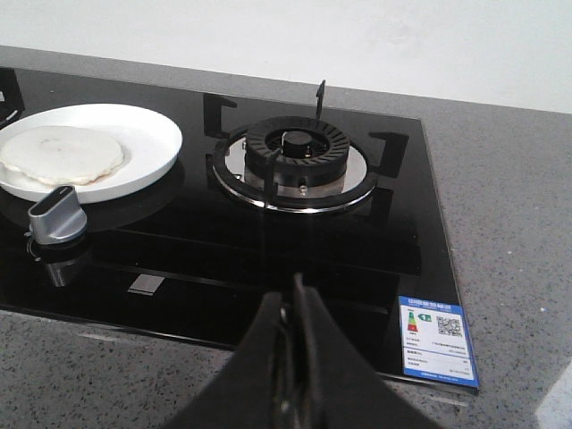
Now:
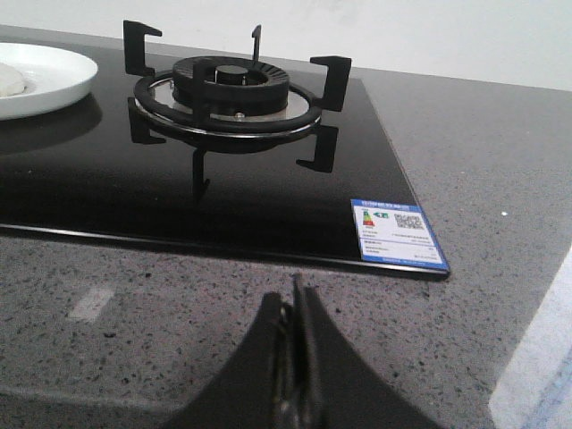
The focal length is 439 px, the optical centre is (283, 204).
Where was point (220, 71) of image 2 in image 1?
[286, 141]
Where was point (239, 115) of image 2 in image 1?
[302, 188]
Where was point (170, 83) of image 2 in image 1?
[242, 142]
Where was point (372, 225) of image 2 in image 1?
[415, 331]
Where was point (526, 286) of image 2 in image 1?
[548, 401]
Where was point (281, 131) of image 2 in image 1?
[339, 205]
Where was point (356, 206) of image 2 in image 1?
[403, 306]
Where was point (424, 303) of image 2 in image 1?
[453, 419]
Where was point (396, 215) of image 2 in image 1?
[438, 318]
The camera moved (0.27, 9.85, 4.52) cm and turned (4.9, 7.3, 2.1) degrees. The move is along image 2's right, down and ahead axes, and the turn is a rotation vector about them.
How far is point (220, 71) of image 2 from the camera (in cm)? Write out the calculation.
In image 1: (286, 141)
Lens distortion: small
Corrected for the turn = (286, 141) rotated by (-4.9, -7.3, -2.1) degrees = (228, 180)
Parallax in y = 180 − 71 = 109 px
Pixels from centre = 180 − 204 = -24 px
Depth = (focal length × move down − pixels from centre × move ahead) / parallax = (439 × 9.85 − (-24) × 4.52) / 109 = (4324.15 − (-108.48)) / 109 = 4432.63 / 109 = 40.7 cm
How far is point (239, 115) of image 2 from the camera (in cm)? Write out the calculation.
In image 1: (302, 188)
Lens distortion: small
Corrected for the turn = (302, 188) rotated by (-4.9, -7.3, -2.1) degrees = (246, 226)
Parallax in y = 226 − 115 = 111 px
Pixels from centre = 226 − 204 = 22 px
Depth = (focal length × move down − pixels from centre × move ahead) / parallax = (439 × 9.85 − 22 × 4.52) / 111 = (4324.15 − 99.44) / 111 = 4224.71 / 111 = 38.1 cm
